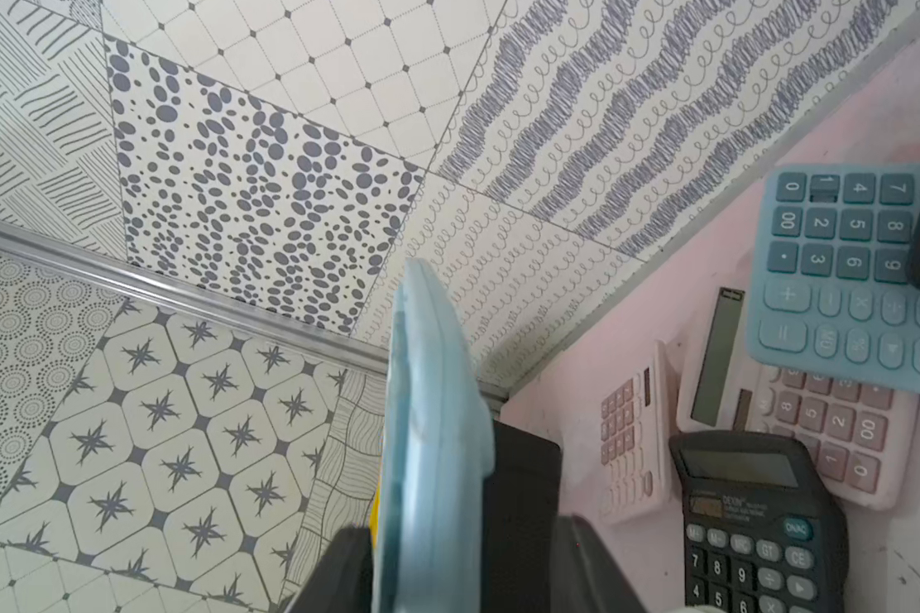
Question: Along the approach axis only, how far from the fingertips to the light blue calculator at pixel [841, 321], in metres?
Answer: 0.189 m in the pointing direction.

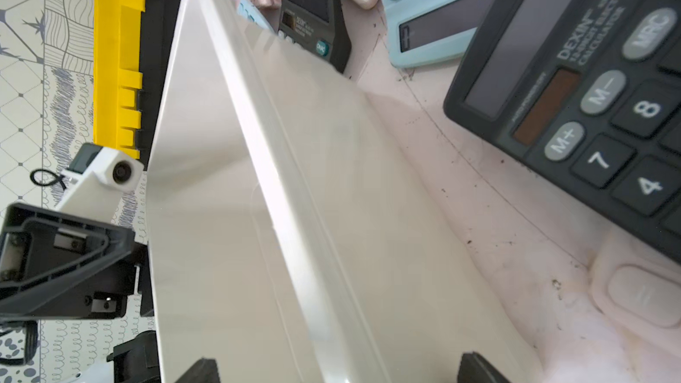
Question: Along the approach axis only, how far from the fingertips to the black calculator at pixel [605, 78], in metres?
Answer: 0.067 m in the pointing direction.

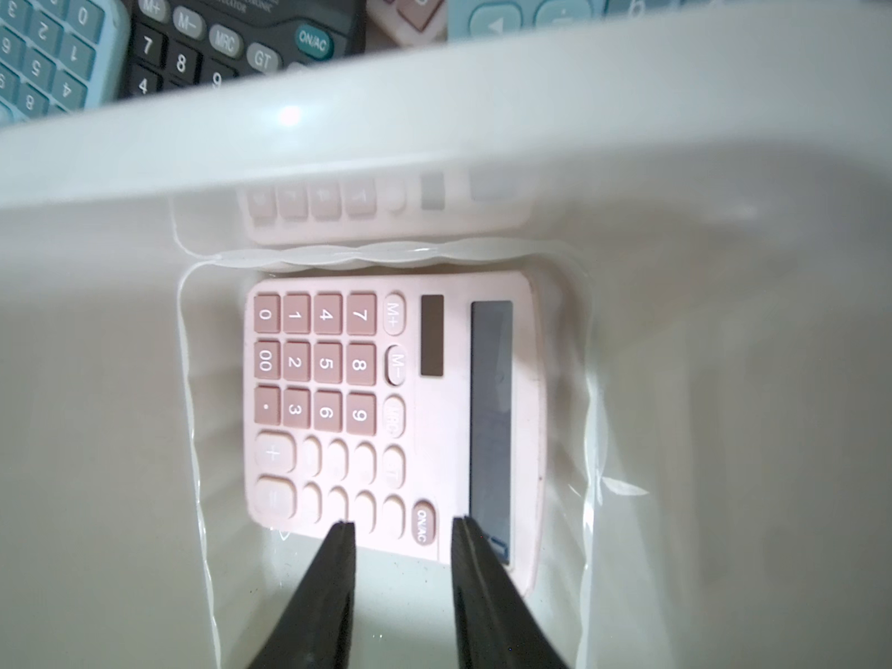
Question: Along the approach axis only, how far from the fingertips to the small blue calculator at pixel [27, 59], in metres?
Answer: 0.164 m in the pointing direction.

